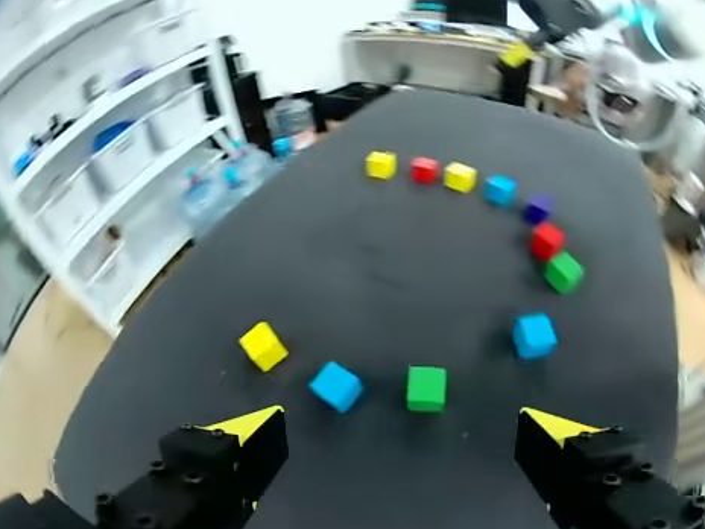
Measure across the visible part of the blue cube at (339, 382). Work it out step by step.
Actual span ≈ 3.2 cm
Endpoints: (325, 402), (348, 371)
Apparent span = sqrt((348 - 325)^2 + (402 - 371)^2) = 39 px
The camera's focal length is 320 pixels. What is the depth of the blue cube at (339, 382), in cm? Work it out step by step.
Depth = focal length * actual span / apparent span = 320 * 3.2 / 39 = 26.3 cm
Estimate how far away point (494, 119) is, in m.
0.644
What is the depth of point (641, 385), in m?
0.261
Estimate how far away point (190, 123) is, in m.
1.153
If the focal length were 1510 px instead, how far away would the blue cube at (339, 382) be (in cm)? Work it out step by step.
Depth = focal length * actual span / apparent span = 1510 * 3.2 / 39 = 123.9 cm
